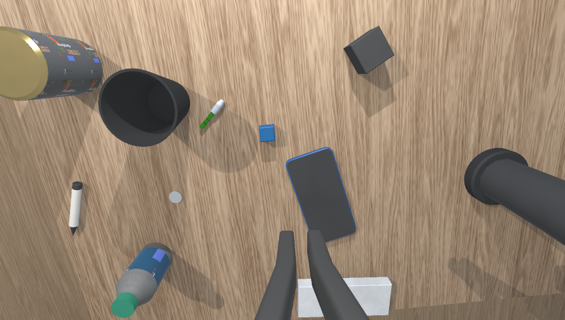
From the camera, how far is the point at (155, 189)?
457 millimetres
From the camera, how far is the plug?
415 millimetres
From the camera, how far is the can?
301 millimetres
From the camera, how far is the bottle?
406 millimetres
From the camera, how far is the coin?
459 millimetres
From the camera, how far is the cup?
400 millimetres
